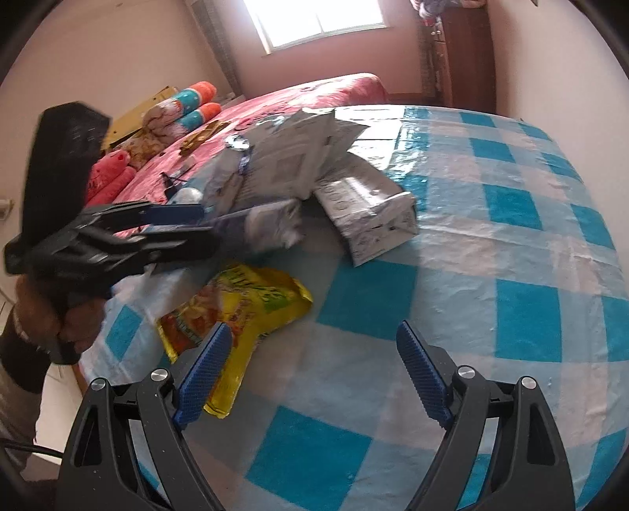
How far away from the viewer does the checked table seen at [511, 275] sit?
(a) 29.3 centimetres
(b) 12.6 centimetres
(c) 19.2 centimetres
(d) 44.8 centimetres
(b)
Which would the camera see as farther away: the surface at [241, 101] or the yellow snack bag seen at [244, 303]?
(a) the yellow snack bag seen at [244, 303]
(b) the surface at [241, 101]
(b)
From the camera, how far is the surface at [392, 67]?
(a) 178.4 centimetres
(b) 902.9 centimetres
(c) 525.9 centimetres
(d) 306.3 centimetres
(a)
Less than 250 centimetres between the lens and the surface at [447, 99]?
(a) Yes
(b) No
(a)
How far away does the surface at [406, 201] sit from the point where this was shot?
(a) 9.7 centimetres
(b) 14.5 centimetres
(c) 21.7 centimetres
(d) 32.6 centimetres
(b)
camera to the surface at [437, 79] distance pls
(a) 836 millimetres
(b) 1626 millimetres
(b)
